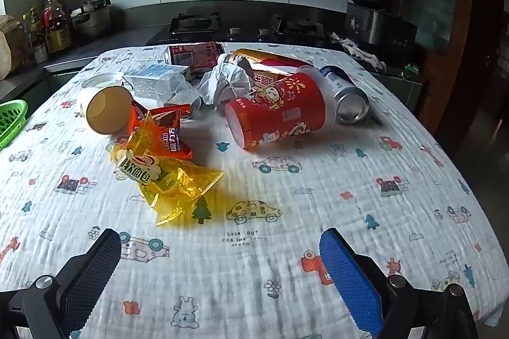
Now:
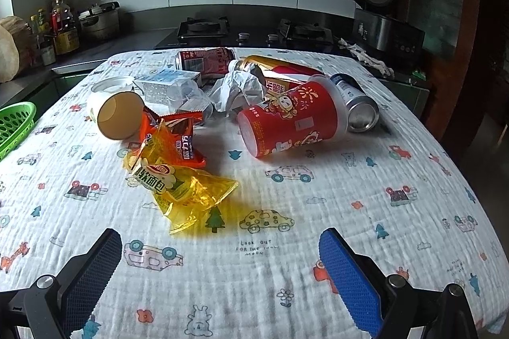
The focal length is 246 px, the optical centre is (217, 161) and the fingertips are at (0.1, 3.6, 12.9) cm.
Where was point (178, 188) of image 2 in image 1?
[164, 179]
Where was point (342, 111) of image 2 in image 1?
[330, 102]
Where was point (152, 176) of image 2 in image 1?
[137, 167]
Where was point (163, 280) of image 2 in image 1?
[150, 272]
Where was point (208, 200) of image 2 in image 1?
[195, 191]
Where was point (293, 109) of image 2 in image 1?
[280, 99]
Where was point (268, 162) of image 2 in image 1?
[256, 153]
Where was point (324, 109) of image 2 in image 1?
[311, 100]
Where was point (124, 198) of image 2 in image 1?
[112, 191]
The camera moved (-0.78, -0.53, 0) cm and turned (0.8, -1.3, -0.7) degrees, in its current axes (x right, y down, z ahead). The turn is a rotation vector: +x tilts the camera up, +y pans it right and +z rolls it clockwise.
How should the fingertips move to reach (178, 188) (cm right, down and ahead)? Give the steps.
Same point in image 1: (164, 179)
Lens distortion: small
Without the rotation = (164, 179) rotated by (-0.8, 1.3, 0.7) degrees = (170, 182)
Disparity in x = 170 − 178 = -8 px, too small to triangulate
Depth by eye ≈ 20.5 cm
Right of the camera = (x − centre x) × depth / focal length = (178 − 217) × 20.5 / 246 = -3.2 cm
Down from the camera = (y − centre y) × depth / focal length = (188 − 161) × 20.5 / 246 = 2.2 cm
From the fingertips = (right, down, depth) − fingertips = (-3.2, 2.2, 20.5) − (0.1, 3.6, 12.9) = (-3.3, -1.4, 7.6) cm
Would closing now pinch that exact spot? no
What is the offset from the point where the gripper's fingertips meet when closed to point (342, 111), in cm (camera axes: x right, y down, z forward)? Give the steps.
Same point in image 1: (330, 102)
Lens distortion: too large to triangulate
Depth by eye ≈ 25.8 cm
Right of the camera ≈ 14.6 cm
Down from the camera ≈ -5.9 cm
From the fingertips = (right, down, depth) − fingertips = (14.6, -5.9, 25.8) − (0.1, 3.6, 12.9) = (14.5, -9.5, 12.9) cm
Would closing now pinch that exact spot? no
